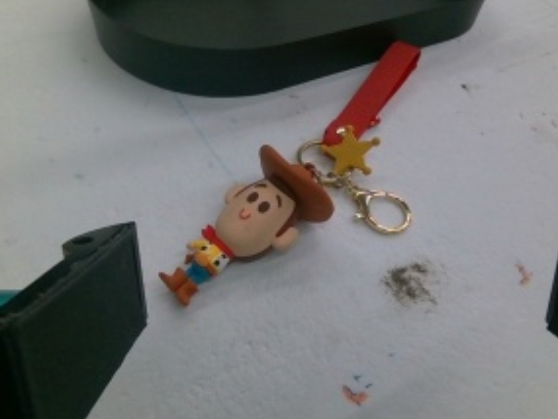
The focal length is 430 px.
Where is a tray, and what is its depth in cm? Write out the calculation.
Position in the image: (271, 18)
Edge pixels: (98, 39), (451, 39)
Span in the image = 451 - 98 = 353 px
Actual span ≈ 23.3 cm
Depth = focal length · actual span / span in the image = 430 · 23.3 / 353 = 28.4 cm
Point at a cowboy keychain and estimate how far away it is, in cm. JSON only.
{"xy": [286, 198], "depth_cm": 17.1}
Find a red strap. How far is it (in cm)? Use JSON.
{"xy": [394, 67], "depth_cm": 25.5}
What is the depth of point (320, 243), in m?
0.188
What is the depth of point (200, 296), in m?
0.165
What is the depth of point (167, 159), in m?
0.205
